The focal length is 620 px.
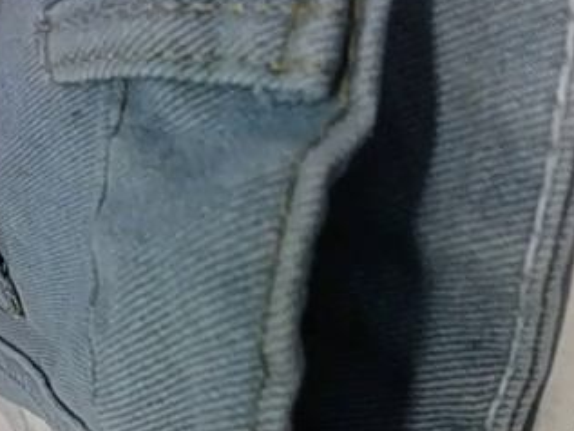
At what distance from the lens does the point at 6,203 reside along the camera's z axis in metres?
0.121

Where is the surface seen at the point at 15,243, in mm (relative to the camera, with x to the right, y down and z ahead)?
(-58, 5, 126)

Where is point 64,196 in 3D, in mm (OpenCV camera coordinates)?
(-39, -4, 104)

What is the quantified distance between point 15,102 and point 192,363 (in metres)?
0.070

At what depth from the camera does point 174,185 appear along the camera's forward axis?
0.229ft

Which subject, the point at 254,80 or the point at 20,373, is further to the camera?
the point at 20,373

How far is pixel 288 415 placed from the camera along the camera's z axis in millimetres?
61

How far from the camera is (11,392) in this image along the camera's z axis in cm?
17.3

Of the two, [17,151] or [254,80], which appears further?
[17,151]

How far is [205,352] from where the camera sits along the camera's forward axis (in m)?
0.065

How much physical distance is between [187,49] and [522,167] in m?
0.040

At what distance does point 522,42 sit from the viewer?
62 millimetres

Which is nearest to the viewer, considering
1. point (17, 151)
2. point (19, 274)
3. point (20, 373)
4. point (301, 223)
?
point (301, 223)

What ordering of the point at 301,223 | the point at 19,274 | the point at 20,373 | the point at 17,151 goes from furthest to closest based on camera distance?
the point at 20,373 → the point at 19,274 → the point at 17,151 → the point at 301,223

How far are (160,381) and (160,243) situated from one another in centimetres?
1.7

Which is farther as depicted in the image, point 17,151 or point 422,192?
point 17,151

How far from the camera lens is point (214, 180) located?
66 mm

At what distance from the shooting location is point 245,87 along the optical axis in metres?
0.067

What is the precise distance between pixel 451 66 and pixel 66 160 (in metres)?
0.065

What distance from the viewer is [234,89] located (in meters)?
0.068

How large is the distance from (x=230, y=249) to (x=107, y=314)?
2.5 centimetres

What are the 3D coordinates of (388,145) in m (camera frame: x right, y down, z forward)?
(0.012, -0.008, 0.074)

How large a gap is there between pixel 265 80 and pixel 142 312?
0.030 m
